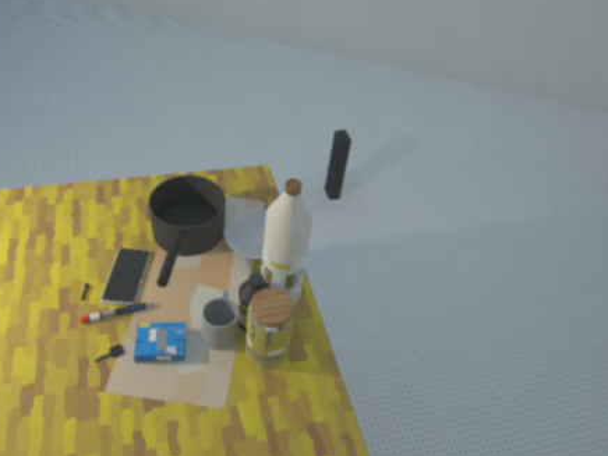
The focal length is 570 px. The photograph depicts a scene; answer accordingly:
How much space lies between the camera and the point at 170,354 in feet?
3.495

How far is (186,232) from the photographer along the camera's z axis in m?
1.206

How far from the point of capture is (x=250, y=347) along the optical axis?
107.2 centimetres

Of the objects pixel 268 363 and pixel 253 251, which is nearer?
pixel 268 363

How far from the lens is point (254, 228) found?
1342 mm

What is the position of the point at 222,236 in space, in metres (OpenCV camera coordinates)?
(-0.189, 0.019, 1.310)

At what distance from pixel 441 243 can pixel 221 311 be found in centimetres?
177.2

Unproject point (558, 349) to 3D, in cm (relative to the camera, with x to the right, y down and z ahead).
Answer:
(102.8, 48.9, 235.7)

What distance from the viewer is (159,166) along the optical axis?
2.868 meters

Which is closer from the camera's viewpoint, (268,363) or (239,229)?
(268,363)

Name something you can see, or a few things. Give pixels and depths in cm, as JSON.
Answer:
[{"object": "pot", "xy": [186, 211], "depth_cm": 135.6}, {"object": "mug", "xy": [219, 317], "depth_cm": 114.5}, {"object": "bottle", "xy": [287, 240], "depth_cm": 104.4}, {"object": "marker", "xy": [116, 311], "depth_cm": 113.1}]

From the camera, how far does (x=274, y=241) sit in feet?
3.475

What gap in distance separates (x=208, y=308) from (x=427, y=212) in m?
1.927

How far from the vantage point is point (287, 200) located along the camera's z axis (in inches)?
39.83

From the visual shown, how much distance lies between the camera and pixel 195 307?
1.174 metres

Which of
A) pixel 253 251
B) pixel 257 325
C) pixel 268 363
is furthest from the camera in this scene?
pixel 253 251

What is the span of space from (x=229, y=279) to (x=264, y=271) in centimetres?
12.5

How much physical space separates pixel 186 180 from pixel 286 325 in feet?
1.578
